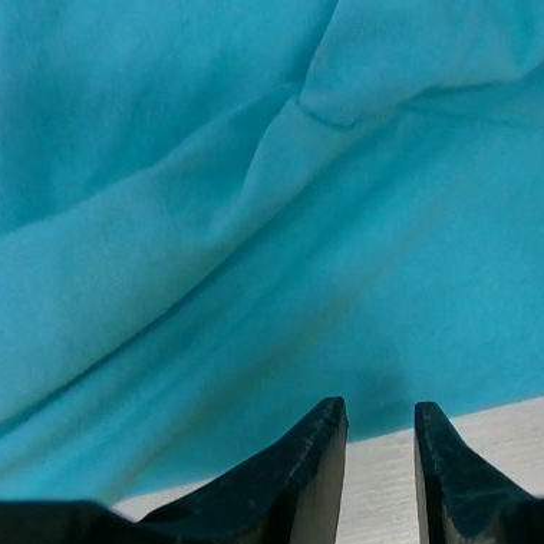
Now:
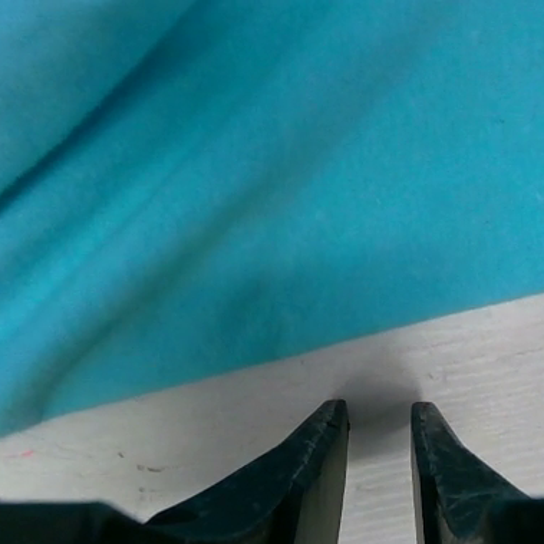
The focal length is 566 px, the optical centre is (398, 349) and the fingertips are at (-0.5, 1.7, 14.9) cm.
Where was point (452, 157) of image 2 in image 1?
[442, 307]
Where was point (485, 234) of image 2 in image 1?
[467, 362]
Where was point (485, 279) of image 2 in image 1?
[467, 394]
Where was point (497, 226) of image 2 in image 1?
[475, 356]
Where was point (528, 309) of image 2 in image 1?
[500, 414]
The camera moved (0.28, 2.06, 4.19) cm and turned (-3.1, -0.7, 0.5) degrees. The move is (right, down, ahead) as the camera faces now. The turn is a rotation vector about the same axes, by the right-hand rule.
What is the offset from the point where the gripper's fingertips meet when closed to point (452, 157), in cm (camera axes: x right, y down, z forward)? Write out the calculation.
Match in image 1: (442, 307)
Lens distortion: small
Corrected for the turn = (442, 307) rotated by (3.1, 0.7, -0.5) degrees = (449, 276)
Shift in y = 276 - 157 = 119 px
Pixels from centre = 276 - 349 = -73 px
Depth = (focal length * move down - pixels from centre * move ahead) / shift = (566 * 2.06 - (-73) * 4.19) / 119 = (1165.96 - (-305.87)) / 119 = 1471.83 / 119 = 12.4 cm
Right of the camera = (x - centre x) * depth / focal length = (452 - 398) * 12.4 / 566 = 1.2 cm
Down from the camera = (y - centre y) * depth / focal length = (157 - 349) * 12.4 / 566 = -4.2 cm
From the fingertips = (right, down, depth) - fingertips = (1.2, -4.2, 12.4) - (-0.5, 1.7, 14.9) = (1.7, -5.9, -2.5) cm
Would closing now pinch that exact spot? no
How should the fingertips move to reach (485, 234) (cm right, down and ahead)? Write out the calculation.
Match in image 1: (467, 362)
Lens distortion: small
Corrected for the turn = (467, 362) rotated by (3.1, 0.7, -0.5) degrees = (474, 331)
Shift in y = 331 - 234 = 97 px
Pixels from centre = 331 - 349 = -18 px
Depth = (focal length * move down - pixels from centre * move ahead) / shift = (566 * 2.06 - (-18) * 4.19) / 97 = (1165.96 - (-75.42)) / 97 = 1241.38 / 97 = 12.8 cm
Right of the camera = (x - centre x) * depth / focal length = (485 - 398) * 12.8 / 566 = 2.0 cm
Down from the camera = (y - centre y) * depth / focal length = (234 - 349) * 12.8 / 566 = -2.6 cm
From the fingertips = (right, down, depth) - fingertips = (2.0, -2.6, 12.8) - (-0.5, 1.7, 14.9) = (2.5, -4.3, -2.1) cm
Would closing now pinch that exact spot? no
